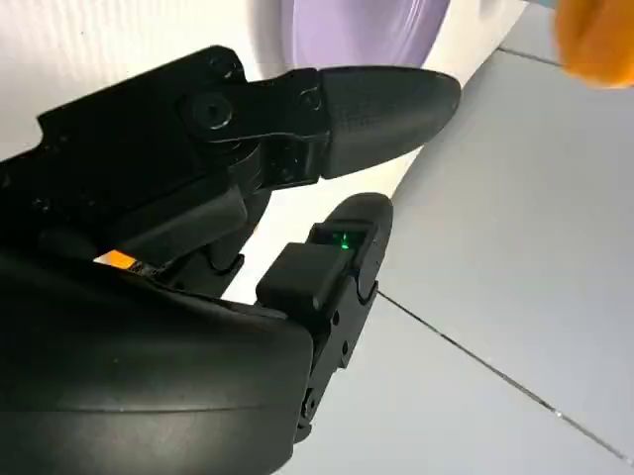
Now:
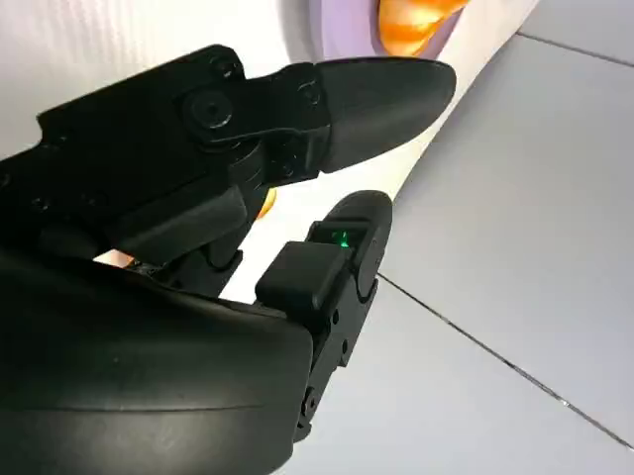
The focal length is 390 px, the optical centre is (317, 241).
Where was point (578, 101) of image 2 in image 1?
[561, 113]
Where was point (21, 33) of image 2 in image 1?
[10, 85]
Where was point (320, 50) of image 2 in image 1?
hidden
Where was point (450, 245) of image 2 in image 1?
[440, 257]
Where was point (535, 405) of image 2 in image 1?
[526, 413]
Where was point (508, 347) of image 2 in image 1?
[499, 357]
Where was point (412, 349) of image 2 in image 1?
[405, 360]
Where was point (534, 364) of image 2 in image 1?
[525, 373]
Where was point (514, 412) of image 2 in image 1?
[506, 421]
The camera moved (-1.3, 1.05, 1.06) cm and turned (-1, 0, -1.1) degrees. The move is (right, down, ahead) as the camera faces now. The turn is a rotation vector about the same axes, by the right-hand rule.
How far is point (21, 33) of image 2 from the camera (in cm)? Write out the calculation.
Same point in image 1: (10, 85)
Lens distortion: small
Without the rotation = (10, 85) rotated by (1, 0, 1.1) degrees = (11, 71)
Shift in y = 71 - 33 = 38 px
Pixels from centre = 71 - 241 = -170 px
Depth = (focal length * move down - pixels from centre * move ahead) / shift = (390 * 1.05 - (-170) * 1.06) / 38 = (409.5 - (-180.2)) / 38 = 589.7 / 38 = 15.5 cm
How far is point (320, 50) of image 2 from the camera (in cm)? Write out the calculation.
Same point in image 1: hidden, so can't triangulate
Depth ≈ 23.5 cm
